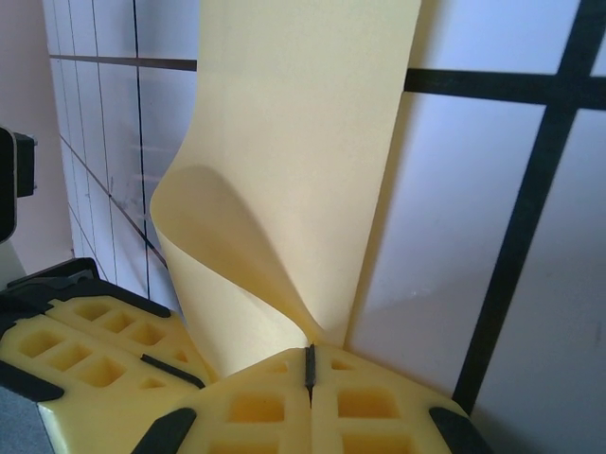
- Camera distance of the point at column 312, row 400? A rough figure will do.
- 3 in
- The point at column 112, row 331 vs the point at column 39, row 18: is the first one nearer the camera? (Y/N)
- Y
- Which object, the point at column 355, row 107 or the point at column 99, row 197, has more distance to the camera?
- the point at column 99, row 197
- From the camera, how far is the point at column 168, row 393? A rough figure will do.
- 4 in
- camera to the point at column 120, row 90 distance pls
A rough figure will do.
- 9 in
